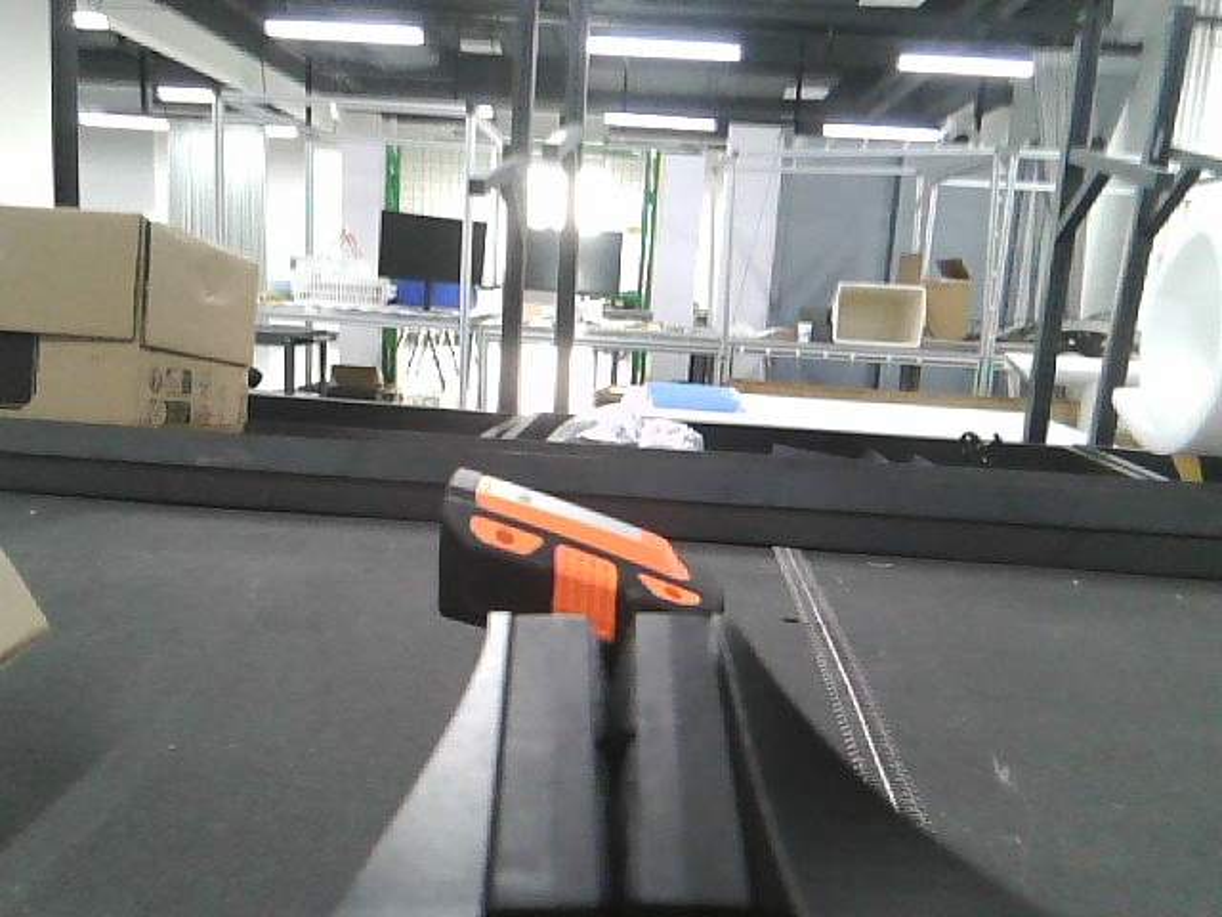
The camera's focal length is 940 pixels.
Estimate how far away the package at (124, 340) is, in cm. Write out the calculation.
Physical size: about 21.3 cm
Edge pixels: (121, 422), (130, 214)
Apparent size = sqrt((130 - 121)^2 + (422 - 214)^2) = 208 px
Distance = focal length * physical size / apparent size = 940 * 21.3 / 208 = 96.3 cm
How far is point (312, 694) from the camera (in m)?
0.56
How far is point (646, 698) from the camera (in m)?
0.10
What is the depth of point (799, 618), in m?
0.72
